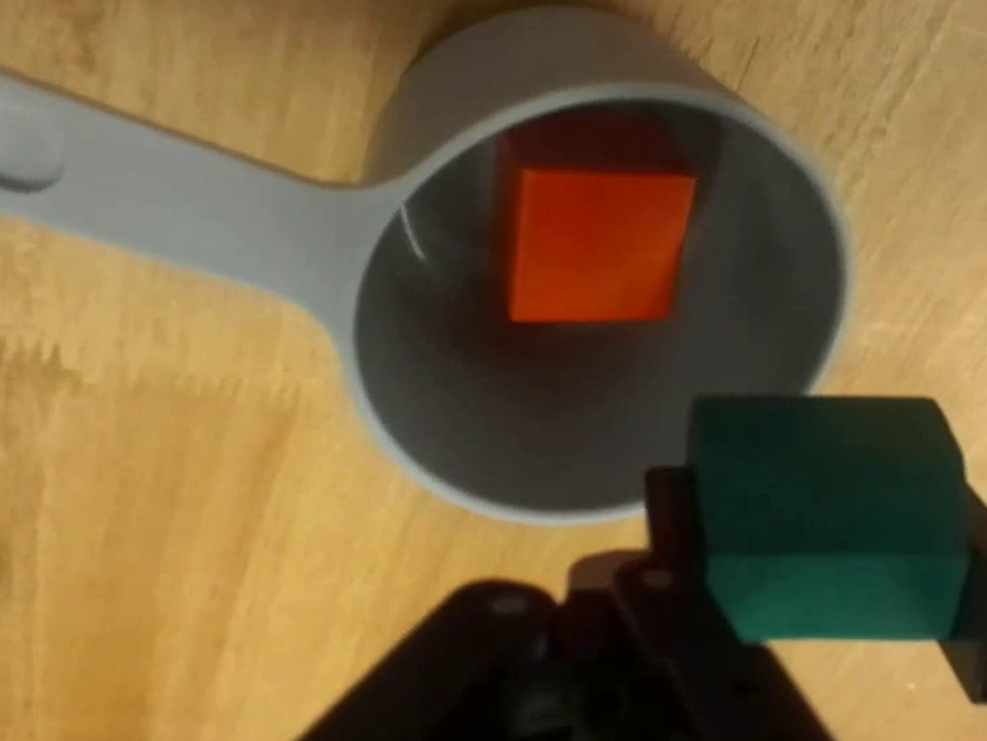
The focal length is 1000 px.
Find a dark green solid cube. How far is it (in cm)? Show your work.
Position in the image: (828, 479)
Edge pixels: (699, 519), (971, 517)
Size in the image = √((971 − 699)² + (519 − 517)²) = 272 px
True size ≈ 4.0 cm
Distance from the camera = focal length × true size ÷ size in the image = 1000 × 4.0 ÷ 272 = 14.7 cm
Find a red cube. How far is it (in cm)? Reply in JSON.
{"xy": [597, 248], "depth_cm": 18.1}
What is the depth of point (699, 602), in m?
0.121
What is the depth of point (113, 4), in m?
0.170
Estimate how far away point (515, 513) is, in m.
0.180
